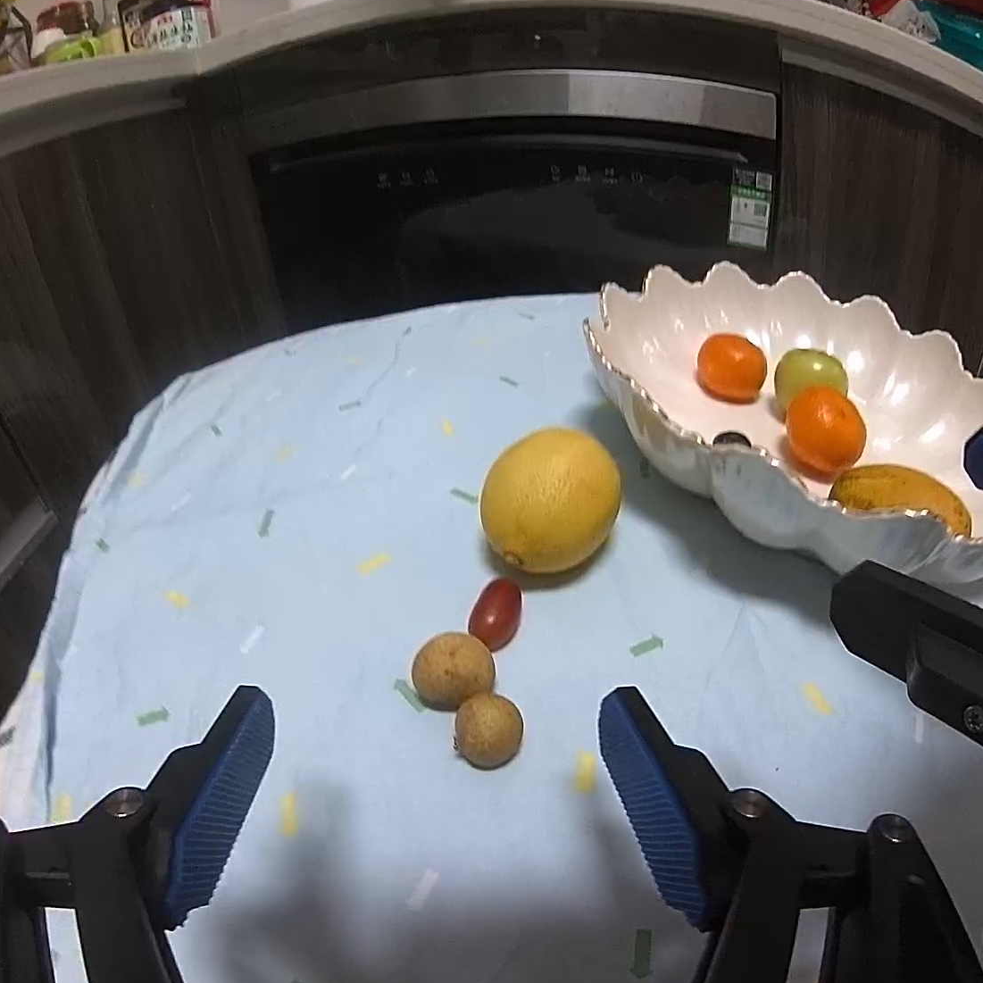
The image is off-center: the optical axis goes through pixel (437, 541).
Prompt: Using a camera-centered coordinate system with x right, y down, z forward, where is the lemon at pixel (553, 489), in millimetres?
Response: [43, -22, 195]

